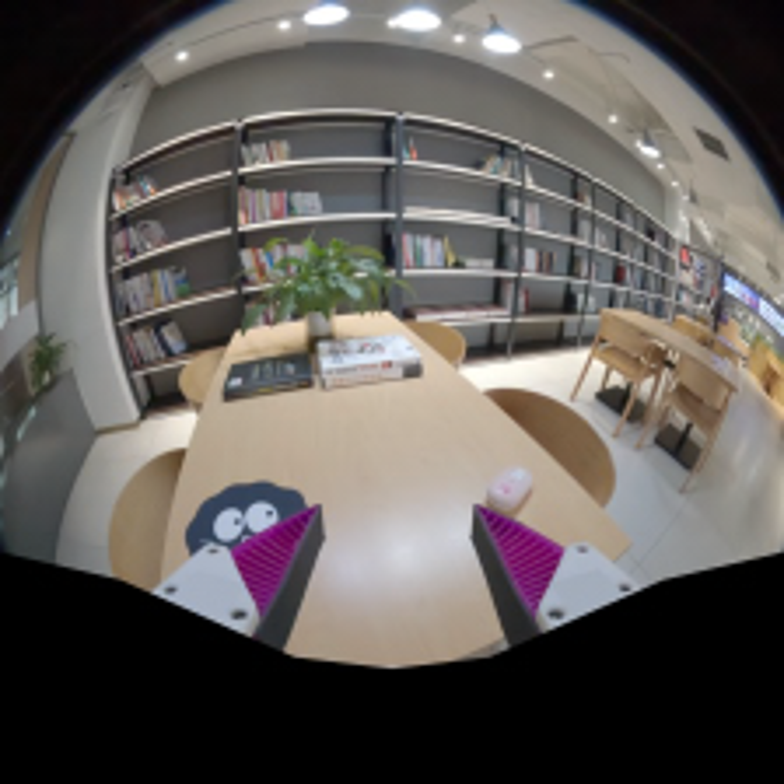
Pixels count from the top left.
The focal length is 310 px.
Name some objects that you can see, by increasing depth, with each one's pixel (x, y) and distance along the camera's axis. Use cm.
- black cartoon mouse pad: [229, 516], 40.6 cm
- pink computer mouse: [509, 491], 42.3 cm
- wooden chair: [565, 435], 68.8 cm
- green potted plant: [334, 274], 77.7 cm
- black book: [285, 372], 78.3 cm
- wooden chair: [194, 379], 96.8 cm
- wooden chair: [442, 337], 125.4 cm
- wooden chair: [621, 348], 164.5 cm
- metal bookshelf: [568, 239], 236.6 cm

